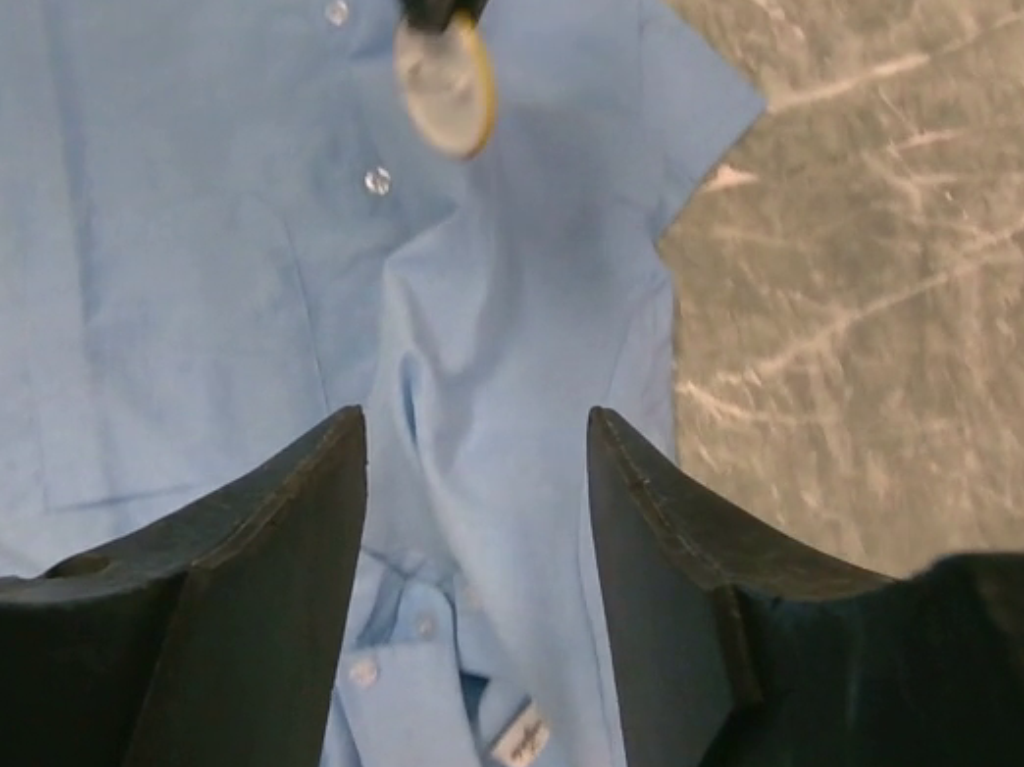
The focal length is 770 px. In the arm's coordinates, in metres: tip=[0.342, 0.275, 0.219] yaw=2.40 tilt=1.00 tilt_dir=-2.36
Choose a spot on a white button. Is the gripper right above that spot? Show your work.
White button: at (361, 671)
Going straight down, the gripper lands at: (459, 425)
Error right in the image ≈ -0.035 m
Error up in the image ≈ -0.095 m
Image right, in the arm's axes = (cos(yaw), sin(yaw)) = (cos(2.40), sin(2.40)) = (-0.737, 0.675)
Image up, in the arm's axes = (-sin(yaw), cos(yaw)) = (-0.675, -0.737)
Move = error right · image right + error up · image up = -0.035 · (-0.737, 0.675) + (-0.095) · (-0.675, -0.737) = (0.090, 0.046) m
Target = tip + move = (0.342, 0.275) + (0.090, 0.046) = (0.432, 0.321) m
Length of the move = √(0.090² + 0.046²) = 0.101 m
Lined up (within 0.02 m)? 0.101 ≥ 0.02, so no
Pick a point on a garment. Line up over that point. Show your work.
Garment: at (175, 234)
Going straight down, the gripper lands at: (459, 425)
Error right in the image ≈ -0.127 m
Error up in the image ≈ 0.085 m
Image right, in the arm's axes = (cos(yaw), sin(yaw)) = (cos(2.40), sin(2.40)) = (-0.737, 0.675)
Image up, in the arm's axes = (-sin(yaw), cos(yaw)) = (-0.675, -0.737)
Move = error right · image right + error up · image up = -0.127 · (-0.737, 0.675) + 0.085 · (-0.675, -0.737) = (0.036, -0.148) m
Target = tip + move = (0.342, 0.275) + (0.036, -0.148) = (0.378, 0.127) m
Length of the move = √(0.036² + (-0.148)²) = 0.152 m
Lined up to begin with (within 0.02 m)? 0.152 ≥ 0.02, so no
